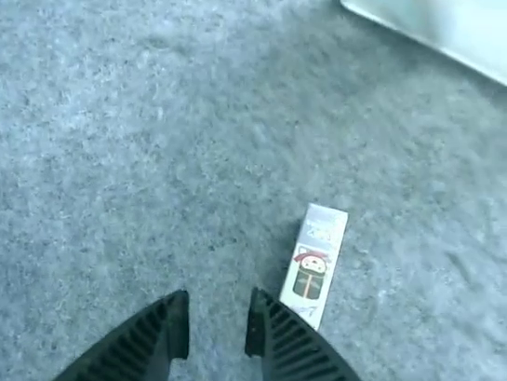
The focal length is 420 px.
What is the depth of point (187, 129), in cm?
19.5
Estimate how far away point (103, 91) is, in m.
0.204
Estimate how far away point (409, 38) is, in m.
0.210
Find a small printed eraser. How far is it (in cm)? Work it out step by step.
Position in the image: (305, 291)
Edge pixels: (291, 260), (333, 271)
Size in the image = sqrt((333 - 291)^2 + (271 - 260)^2) = 43 px
Actual size: about 1.6 cm
Distance = focal length * actual size / size in the image = 420 * 1.6 / 43 = 15.6 cm
